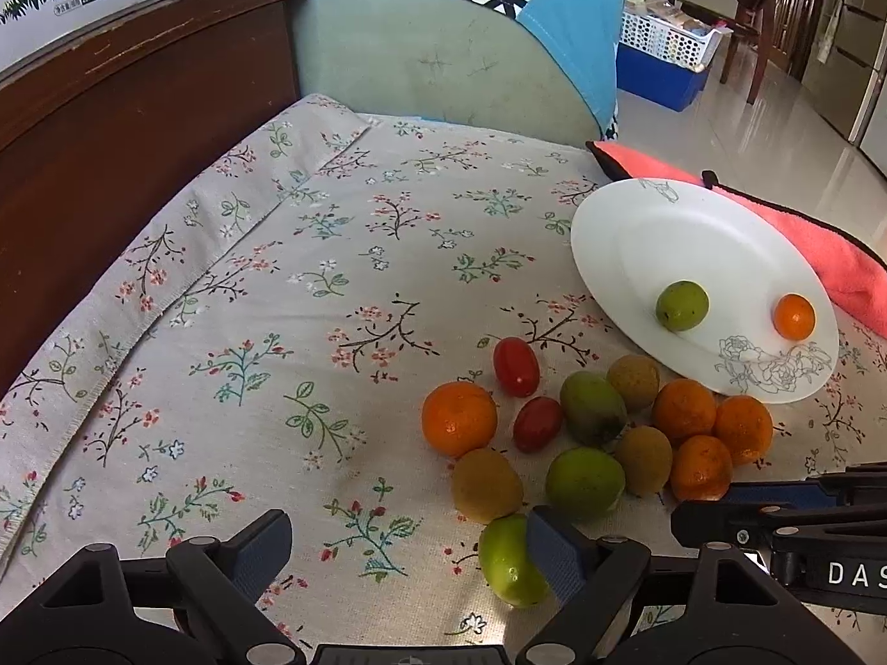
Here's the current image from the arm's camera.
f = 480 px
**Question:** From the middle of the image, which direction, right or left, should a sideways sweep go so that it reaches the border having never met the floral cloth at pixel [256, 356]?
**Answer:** right

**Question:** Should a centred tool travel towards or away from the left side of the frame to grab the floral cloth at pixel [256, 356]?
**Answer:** towards

